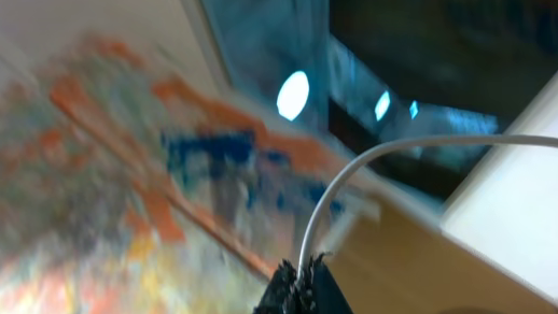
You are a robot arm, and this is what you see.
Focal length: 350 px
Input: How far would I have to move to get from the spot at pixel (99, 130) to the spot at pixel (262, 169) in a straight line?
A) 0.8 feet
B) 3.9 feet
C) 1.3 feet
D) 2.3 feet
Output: D) 2.3 feet
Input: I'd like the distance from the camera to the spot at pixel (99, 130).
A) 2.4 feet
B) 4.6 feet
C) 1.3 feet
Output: B) 4.6 feet
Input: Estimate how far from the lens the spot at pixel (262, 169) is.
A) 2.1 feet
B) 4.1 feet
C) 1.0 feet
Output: B) 4.1 feet
